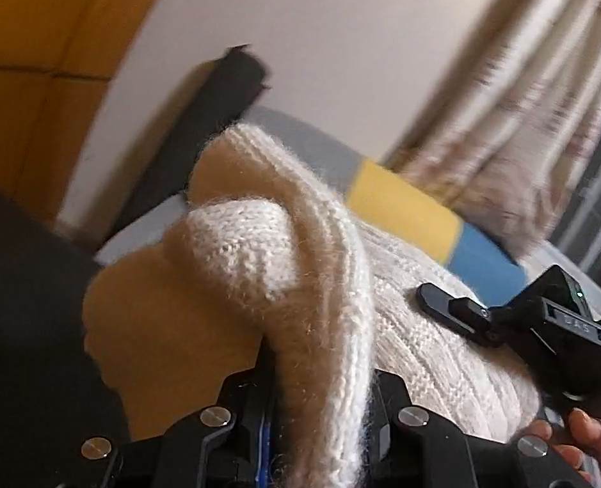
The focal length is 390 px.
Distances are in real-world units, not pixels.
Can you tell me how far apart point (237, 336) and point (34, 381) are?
36.9cm

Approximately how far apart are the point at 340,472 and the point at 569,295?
0.222m

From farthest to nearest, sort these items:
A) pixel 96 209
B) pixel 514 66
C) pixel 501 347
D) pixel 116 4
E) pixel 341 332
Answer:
1. pixel 96 209
2. pixel 514 66
3. pixel 116 4
4. pixel 501 347
5. pixel 341 332

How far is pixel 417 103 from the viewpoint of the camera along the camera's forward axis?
1.276m

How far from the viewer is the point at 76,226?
4.636 feet

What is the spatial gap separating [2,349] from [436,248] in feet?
3.666

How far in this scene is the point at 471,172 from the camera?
1.215 meters

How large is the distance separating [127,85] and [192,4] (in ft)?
1.217

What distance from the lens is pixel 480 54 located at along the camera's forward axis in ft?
3.928

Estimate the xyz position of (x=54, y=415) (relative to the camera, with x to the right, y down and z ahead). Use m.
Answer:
(-0.254, 0.176, 0.321)

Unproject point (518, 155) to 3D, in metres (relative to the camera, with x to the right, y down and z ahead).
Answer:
(0.713, -0.290, 1.133)

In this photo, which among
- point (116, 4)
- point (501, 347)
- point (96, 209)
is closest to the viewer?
point (501, 347)

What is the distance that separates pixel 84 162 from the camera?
4.373 feet

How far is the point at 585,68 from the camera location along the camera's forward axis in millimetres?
998

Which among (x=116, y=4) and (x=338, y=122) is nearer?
(x=116, y=4)

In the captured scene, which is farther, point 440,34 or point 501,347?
point 440,34

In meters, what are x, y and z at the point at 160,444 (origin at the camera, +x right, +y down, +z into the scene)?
(-0.031, 0.045, 0.076)

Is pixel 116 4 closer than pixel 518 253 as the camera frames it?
Yes

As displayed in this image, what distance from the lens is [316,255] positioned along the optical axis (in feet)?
0.383

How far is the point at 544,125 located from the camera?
42.58 inches

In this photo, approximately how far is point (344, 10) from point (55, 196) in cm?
124.4

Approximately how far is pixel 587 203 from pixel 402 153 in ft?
3.289

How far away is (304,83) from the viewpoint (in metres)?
1.257
